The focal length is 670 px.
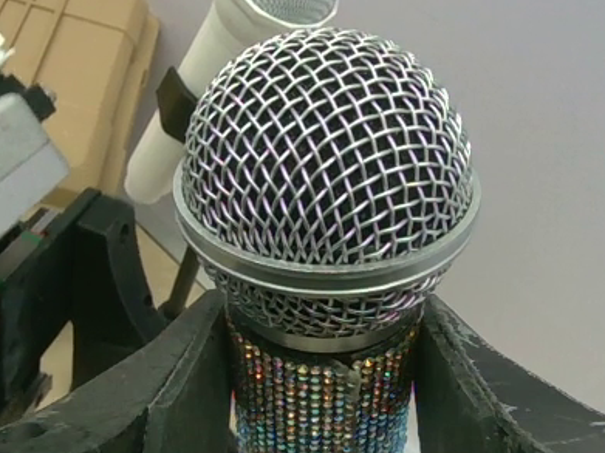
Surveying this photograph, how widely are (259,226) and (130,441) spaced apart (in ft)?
0.113

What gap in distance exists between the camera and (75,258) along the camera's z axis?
0.736 ft

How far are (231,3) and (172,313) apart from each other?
0.234 metres

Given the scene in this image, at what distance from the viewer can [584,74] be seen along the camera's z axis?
0.353 m

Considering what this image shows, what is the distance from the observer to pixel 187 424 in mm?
104

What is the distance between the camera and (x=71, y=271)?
226mm

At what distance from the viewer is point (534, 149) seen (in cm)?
39.1

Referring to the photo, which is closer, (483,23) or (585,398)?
(483,23)

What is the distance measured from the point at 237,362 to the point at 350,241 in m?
0.042

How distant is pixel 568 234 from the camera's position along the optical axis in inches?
15.87

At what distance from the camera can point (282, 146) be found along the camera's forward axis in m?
0.097

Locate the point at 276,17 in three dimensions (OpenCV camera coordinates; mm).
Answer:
(-10, -79, 256)

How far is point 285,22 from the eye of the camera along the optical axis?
0.257 metres

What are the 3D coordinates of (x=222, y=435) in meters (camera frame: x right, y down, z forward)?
(-0.015, 0.040, 0.131)

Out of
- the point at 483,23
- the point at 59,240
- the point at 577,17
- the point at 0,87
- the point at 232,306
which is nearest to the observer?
the point at 232,306

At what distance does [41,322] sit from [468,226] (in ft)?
0.524

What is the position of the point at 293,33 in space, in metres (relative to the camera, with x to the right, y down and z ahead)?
(-0.001, -0.030, 0.106)

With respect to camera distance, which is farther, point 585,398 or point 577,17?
point 585,398

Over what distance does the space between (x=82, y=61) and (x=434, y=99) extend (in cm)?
40.4

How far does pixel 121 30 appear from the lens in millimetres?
491

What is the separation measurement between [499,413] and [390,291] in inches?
1.04

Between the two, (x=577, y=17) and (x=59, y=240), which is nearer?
(x=59, y=240)

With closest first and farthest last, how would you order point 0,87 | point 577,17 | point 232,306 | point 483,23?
point 232,306 < point 0,87 < point 577,17 < point 483,23
